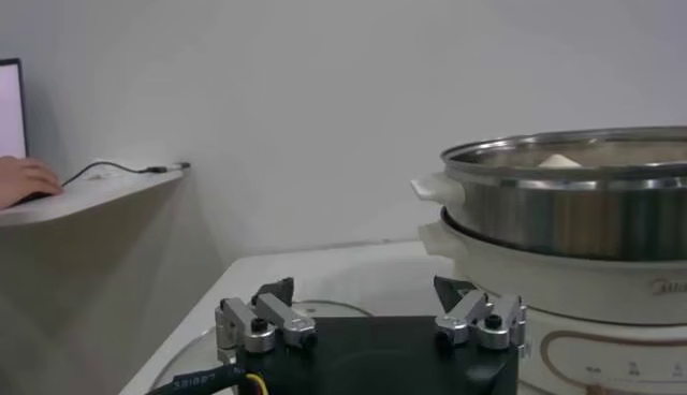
Please estimate how far the point at (532, 339) lies from the point at (154, 25). Measure in inches. -> 32.1
Find the depth of the point at (532, 88). Measure in inches. -> 26.9
Next, the distance between the point at (540, 114) and the point at (152, 265). Measure in inches. -> 35.4
How far away from the viewer does the point at (532, 339) sit? Measure in inches. -> 12.0
Which of these two is further from the camera: the point at (540, 114), the point at (152, 265)? -> point at (152, 265)
